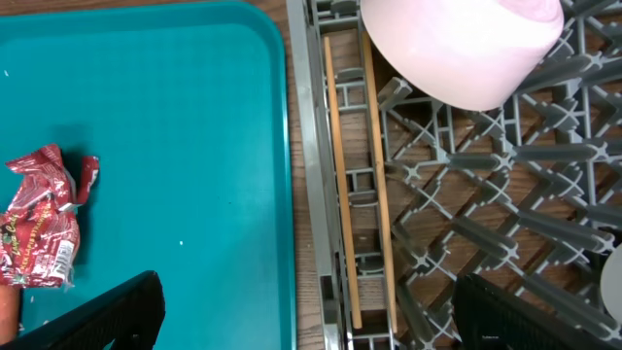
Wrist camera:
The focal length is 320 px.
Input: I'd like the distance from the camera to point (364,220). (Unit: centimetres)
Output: 27.6cm
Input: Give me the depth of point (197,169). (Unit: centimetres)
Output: 28.8cm
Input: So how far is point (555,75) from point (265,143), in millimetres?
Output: 215mm
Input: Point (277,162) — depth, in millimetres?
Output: 280mm
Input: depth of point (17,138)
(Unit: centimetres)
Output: 30.0cm
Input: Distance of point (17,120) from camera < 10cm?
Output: no
